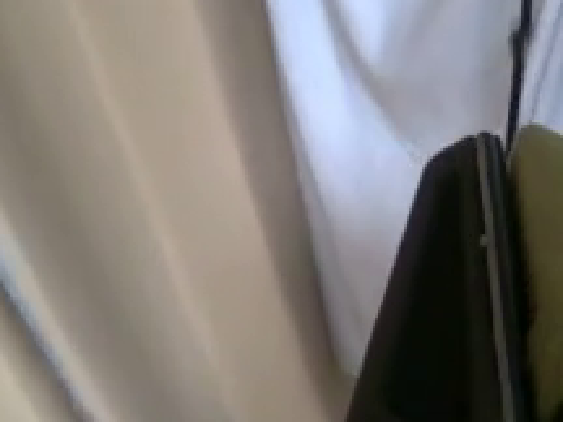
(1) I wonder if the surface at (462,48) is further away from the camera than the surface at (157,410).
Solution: no
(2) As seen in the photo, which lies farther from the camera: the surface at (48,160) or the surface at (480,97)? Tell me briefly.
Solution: The surface at (48,160) is further.
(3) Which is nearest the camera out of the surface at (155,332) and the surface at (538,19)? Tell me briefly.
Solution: The surface at (538,19).
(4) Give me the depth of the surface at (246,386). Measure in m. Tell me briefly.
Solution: Roughly 0.977 metres.
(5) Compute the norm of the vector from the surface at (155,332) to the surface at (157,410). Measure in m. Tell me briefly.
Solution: 0.116 metres or so.
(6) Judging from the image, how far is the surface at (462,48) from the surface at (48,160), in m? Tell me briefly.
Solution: About 0.357 metres apart.
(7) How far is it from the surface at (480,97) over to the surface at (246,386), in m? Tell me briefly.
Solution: Around 0.580 metres.
